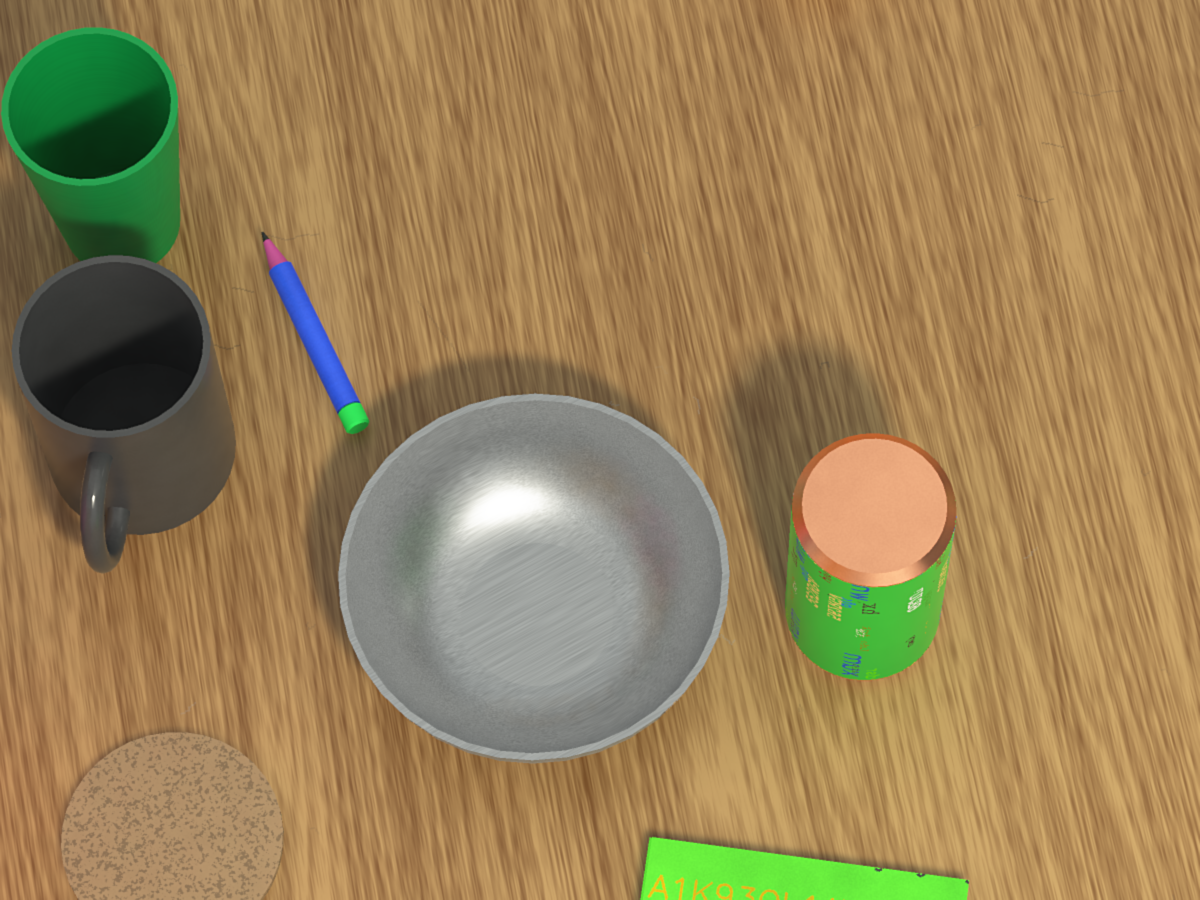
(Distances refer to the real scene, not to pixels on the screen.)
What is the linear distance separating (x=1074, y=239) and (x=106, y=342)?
427mm

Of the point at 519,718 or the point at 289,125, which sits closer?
the point at 519,718

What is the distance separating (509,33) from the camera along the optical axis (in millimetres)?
1939

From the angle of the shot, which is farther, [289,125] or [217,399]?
[289,125]

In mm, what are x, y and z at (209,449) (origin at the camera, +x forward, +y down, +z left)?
(1812, 0, 165)

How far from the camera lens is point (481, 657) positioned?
1822 millimetres

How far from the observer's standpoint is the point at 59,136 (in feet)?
6.122

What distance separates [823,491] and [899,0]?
0.315 m

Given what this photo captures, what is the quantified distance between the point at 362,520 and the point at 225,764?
0.118 metres

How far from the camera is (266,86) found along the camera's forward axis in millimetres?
1931

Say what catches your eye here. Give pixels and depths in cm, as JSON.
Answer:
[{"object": "cup", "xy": [95, 132], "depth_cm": 188.1}, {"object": "marker", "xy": [315, 340], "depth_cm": 187.1}]

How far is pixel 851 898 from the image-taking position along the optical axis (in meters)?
1.773

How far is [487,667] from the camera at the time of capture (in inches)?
71.65

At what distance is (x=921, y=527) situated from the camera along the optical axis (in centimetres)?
171.4

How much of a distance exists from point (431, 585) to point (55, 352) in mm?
188

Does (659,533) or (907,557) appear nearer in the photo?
(907,557)

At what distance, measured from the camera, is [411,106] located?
1926 mm

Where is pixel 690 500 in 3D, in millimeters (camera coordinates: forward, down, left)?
(1809, 21, -38)
